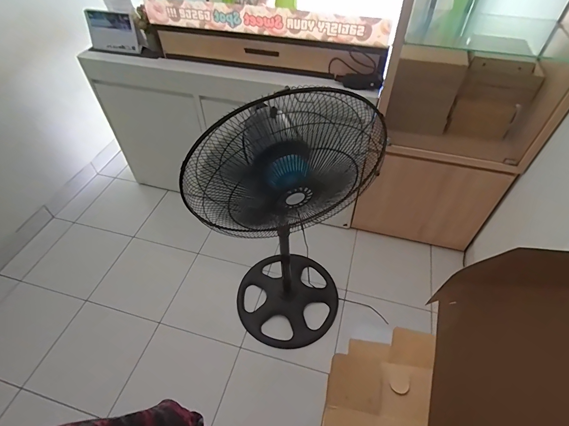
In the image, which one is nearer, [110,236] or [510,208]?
[510,208]

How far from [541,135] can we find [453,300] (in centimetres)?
126.6

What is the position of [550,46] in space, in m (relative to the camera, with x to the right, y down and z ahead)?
(1.017, -0.637, 1.247)

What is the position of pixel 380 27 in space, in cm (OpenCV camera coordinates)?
(34.6, -66.9, 118.0)

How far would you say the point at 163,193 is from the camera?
6.595 ft

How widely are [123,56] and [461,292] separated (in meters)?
1.839

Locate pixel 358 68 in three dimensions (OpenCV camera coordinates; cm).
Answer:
(29.1, -57.2, 128.9)

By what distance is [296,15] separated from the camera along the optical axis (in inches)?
48.31

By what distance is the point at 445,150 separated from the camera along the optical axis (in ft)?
4.550

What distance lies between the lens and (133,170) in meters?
2.310

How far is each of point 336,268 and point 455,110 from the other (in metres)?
0.889

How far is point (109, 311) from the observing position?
155.3 centimetres

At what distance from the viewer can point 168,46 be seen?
1.474 metres

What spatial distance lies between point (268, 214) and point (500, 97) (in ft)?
3.594

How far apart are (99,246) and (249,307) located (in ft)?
3.203

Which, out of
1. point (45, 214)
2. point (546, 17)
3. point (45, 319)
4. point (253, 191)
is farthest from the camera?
point (546, 17)

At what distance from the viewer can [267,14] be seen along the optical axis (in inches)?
49.57

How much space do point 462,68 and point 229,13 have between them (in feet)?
3.031

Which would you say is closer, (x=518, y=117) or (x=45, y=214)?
(x=518, y=117)

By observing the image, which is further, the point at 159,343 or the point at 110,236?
the point at 110,236

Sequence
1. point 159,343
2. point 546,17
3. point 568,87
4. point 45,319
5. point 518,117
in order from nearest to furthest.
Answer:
1. point 568,87
2. point 518,117
3. point 159,343
4. point 45,319
5. point 546,17

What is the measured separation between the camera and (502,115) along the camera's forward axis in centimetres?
131.8

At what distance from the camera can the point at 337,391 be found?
0.356 metres
